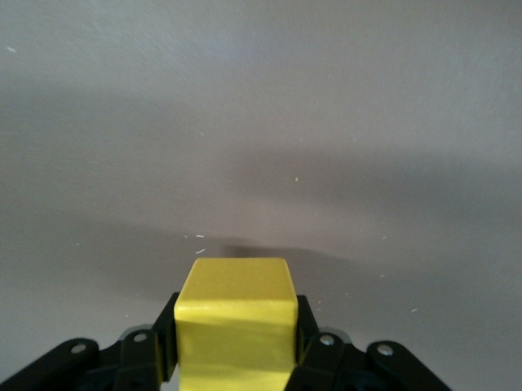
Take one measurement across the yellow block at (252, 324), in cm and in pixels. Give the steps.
Real span: about 5.0 cm
Endpoints: (176, 324), (295, 324)
Span in the image = 295 - 176 = 119 px
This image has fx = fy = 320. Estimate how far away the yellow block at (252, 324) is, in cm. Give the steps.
Distance from the camera = focal length * real span / span in the image = 320 * 5.0 / 119 = 13.4 cm
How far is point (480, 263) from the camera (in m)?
0.20
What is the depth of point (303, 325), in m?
0.13
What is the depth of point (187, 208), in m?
0.20
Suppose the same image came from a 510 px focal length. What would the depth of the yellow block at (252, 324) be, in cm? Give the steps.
Distance from the camera = focal length * real span / span in the image = 510 * 5.0 / 119 = 21.4 cm
